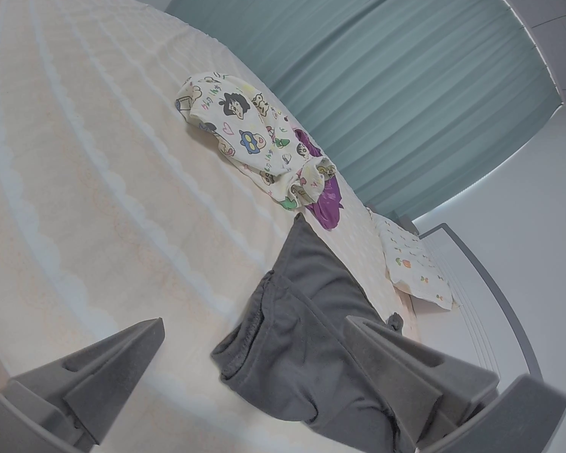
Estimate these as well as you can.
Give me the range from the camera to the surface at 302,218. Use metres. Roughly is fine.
0.35 m, roughly.
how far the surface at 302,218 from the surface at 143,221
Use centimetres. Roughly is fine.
They're about 26 cm apart.
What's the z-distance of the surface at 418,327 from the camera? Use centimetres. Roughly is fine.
Depth: 80 cm.
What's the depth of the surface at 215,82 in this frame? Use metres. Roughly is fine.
0.26 m or so.
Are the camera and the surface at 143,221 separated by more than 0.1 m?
Yes.
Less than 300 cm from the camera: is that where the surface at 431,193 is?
Yes.
